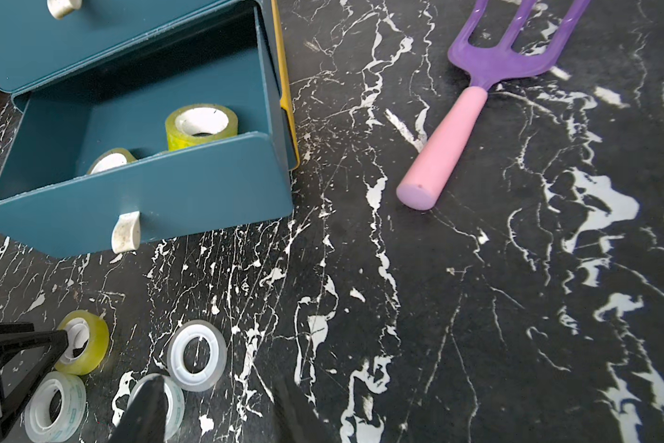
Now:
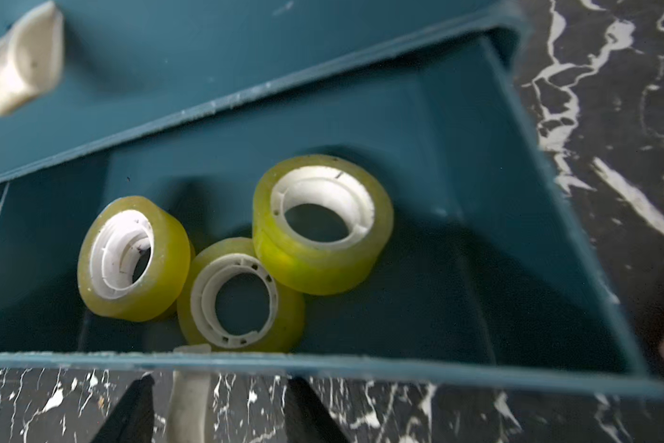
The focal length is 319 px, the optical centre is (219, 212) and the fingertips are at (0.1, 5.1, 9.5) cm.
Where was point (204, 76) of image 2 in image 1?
[142, 17]
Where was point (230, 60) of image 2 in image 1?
[152, 9]
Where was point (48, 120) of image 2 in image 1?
[66, 41]
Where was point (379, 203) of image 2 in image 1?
[231, 119]
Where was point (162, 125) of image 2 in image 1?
[123, 48]
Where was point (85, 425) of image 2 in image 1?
[63, 312]
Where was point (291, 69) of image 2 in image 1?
[178, 16]
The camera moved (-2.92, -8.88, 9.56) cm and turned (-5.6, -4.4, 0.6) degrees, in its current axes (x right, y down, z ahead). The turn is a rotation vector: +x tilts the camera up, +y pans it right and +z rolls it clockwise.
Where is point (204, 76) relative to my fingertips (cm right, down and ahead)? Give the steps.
In image 1: (142, 17)
Lens distortion: small, but non-square pixels can throw off triangulation
Depth by eye ≈ 8.6 cm
Right of the camera ≈ -0.4 cm
Down from the camera ≈ -3.4 cm
From the fingertips = (right, down, depth) − fingertips = (-0.4, -3.4, 8.6) − (0.1, 5.1, 9.5) = (-0.5, -8.5, -0.9) cm
Between the fingers? no
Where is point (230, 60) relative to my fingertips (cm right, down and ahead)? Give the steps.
In image 1: (152, 9)
Lens distortion: small, but non-square pixels can throw off triangulation
Depth by eye ≈ 8.1 cm
Right of the camera ≈ 0.3 cm
Down from the camera ≈ -3.6 cm
From the fingertips = (right, down, depth) − fingertips = (0.3, -3.6, 8.1) − (0.1, 5.1, 9.5) = (0.2, -8.7, -1.4) cm
Between the fingers? no
